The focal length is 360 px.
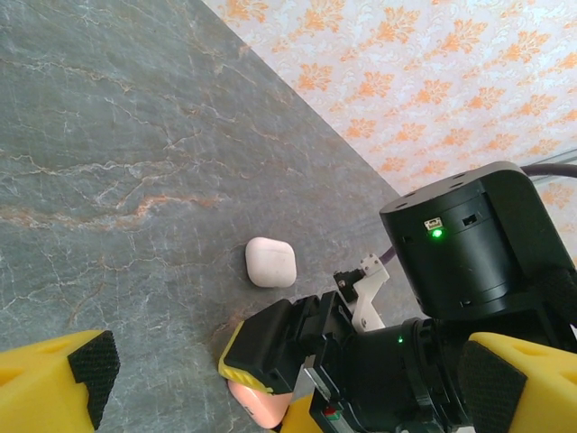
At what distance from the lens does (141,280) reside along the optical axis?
0.23 m

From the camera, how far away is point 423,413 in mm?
179

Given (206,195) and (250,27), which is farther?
(250,27)

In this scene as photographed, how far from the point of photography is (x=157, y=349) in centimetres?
22.5

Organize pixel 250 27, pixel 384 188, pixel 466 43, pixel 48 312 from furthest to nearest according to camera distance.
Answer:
pixel 384 188
pixel 466 43
pixel 250 27
pixel 48 312

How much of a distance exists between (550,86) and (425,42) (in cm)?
23.8

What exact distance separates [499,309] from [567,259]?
0.116ft

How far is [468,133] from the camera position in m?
0.63

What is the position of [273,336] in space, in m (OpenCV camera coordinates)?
(-0.007, 0.074, 0.221)

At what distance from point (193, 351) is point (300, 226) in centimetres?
20.5

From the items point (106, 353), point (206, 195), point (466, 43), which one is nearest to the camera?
point (106, 353)

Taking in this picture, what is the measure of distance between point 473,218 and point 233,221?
0.692ft

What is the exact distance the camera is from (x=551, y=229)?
0.15 metres

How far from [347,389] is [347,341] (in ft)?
0.10

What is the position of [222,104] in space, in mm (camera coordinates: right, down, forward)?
(-64, -117, 366)

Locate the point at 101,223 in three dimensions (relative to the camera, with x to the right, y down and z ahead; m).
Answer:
(-0.115, 0.004, 0.221)

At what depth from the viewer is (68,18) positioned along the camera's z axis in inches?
9.80

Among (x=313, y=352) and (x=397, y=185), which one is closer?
(x=313, y=352)

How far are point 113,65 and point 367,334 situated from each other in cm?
26.6

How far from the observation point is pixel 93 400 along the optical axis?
87 mm

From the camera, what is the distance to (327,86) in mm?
521

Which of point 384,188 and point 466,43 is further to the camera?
point 384,188

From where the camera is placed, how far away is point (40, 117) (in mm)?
211
